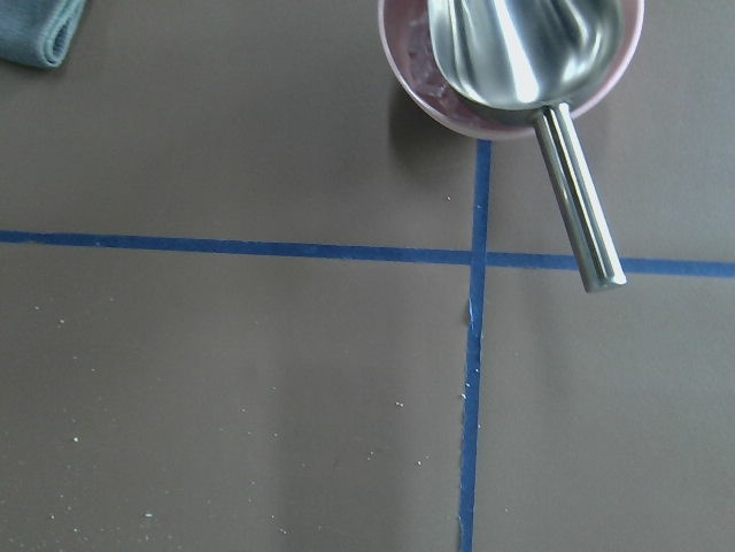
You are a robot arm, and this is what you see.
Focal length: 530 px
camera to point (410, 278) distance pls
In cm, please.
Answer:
37.7 cm.
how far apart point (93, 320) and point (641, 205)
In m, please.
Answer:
0.407 m.
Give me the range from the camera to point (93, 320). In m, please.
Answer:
0.408 m.
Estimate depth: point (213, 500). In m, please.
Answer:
0.389 m.
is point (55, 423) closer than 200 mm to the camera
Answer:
Nope.
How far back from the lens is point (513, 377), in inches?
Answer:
14.3 in.
